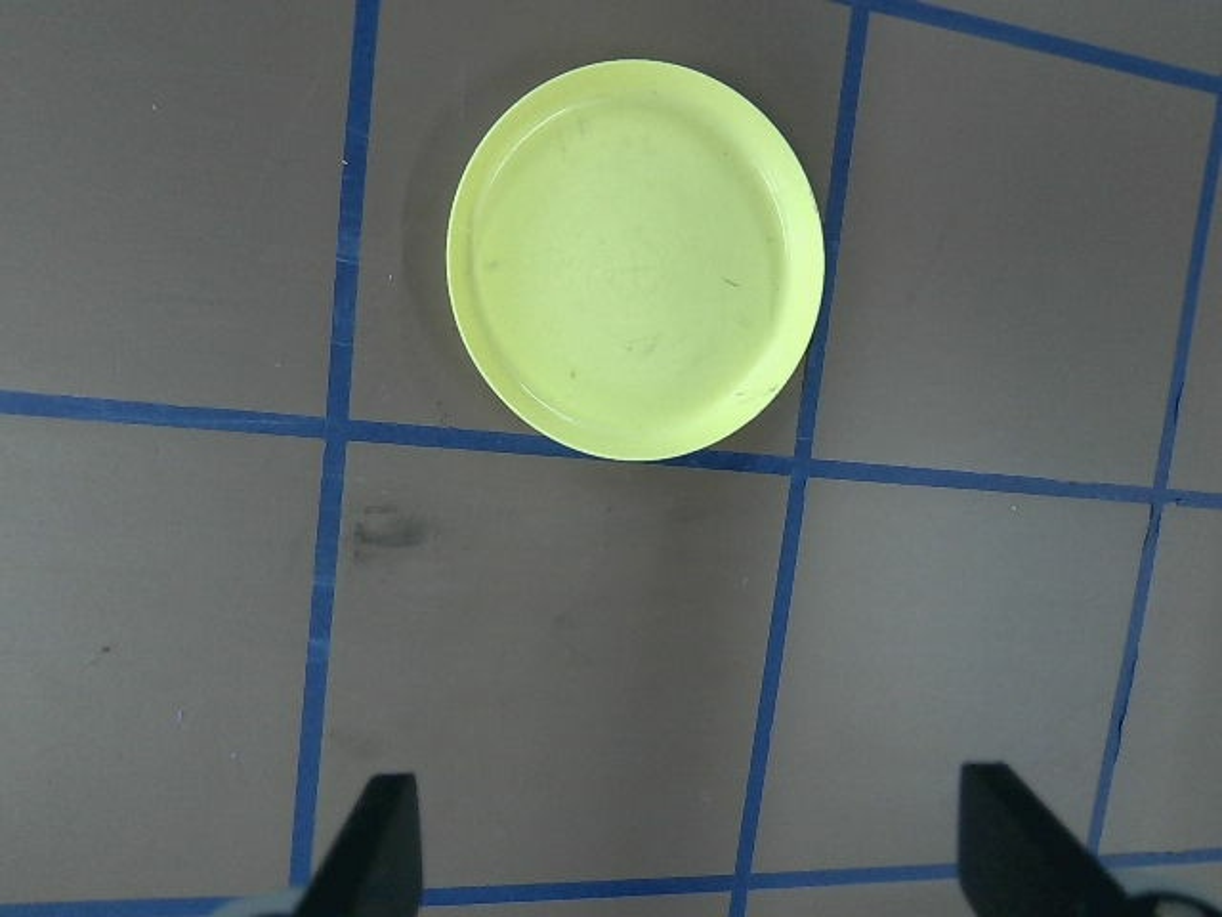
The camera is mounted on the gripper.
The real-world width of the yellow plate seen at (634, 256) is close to 18.5 centimetres.
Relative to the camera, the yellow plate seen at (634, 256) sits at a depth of 43.0 centimetres.
